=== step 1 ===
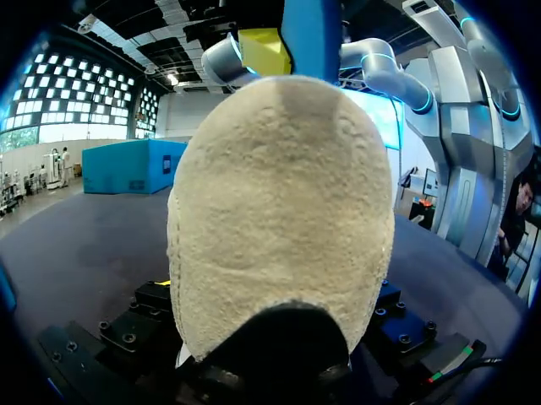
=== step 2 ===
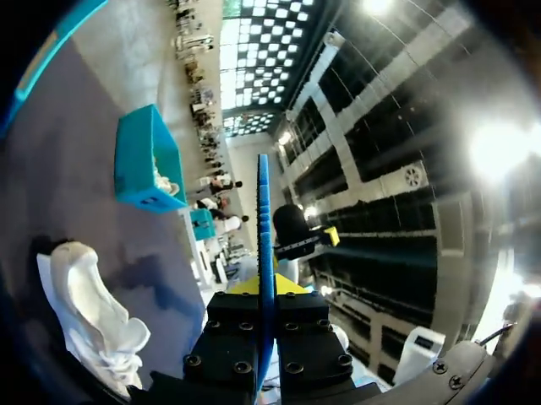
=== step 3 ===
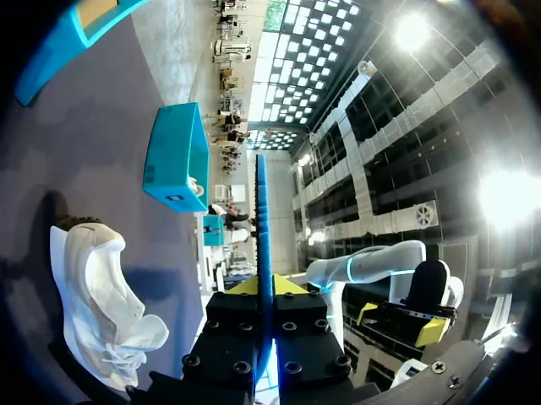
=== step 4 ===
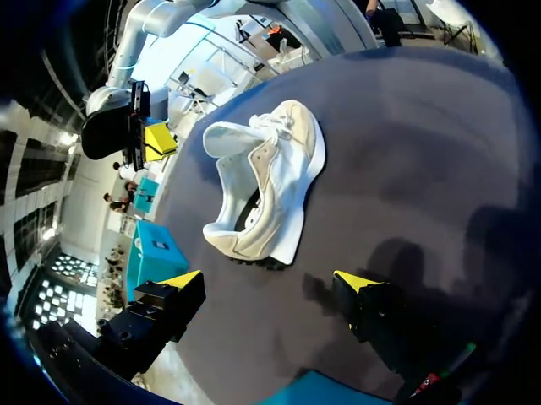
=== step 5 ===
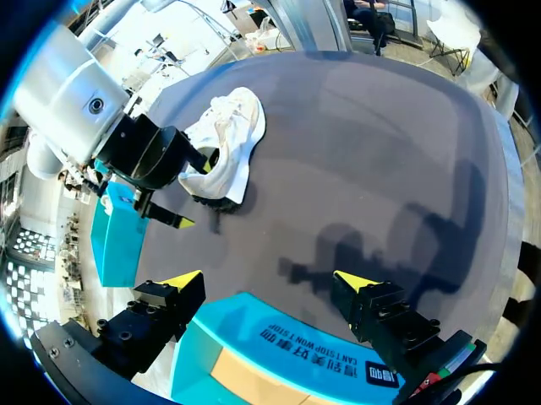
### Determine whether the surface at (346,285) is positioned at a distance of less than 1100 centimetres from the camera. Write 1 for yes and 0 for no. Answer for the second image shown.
1

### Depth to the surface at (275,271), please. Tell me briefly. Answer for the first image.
4.0 centimetres.

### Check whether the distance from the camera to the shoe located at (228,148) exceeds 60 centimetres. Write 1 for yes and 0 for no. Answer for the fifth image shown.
0

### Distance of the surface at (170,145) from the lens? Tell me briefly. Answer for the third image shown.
That's 43.3 centimetres.

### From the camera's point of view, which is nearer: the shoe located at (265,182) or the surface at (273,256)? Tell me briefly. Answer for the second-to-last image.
The shoe located at (265,182) is closer to the camera.

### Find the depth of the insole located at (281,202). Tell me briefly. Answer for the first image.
Its depth is about 4.0 centimetres.

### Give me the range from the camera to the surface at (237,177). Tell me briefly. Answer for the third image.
Looks like 725.0 centimetres.

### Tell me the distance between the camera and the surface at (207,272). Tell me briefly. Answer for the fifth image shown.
Roughly 34.1 centimetres.

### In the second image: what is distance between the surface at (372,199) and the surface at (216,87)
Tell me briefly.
718.1 centimetres

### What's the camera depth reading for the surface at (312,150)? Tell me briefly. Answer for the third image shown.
710.1 centimetres, roughly.

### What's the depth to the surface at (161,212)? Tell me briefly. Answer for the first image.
I'd estimate 27.6 centimetres.

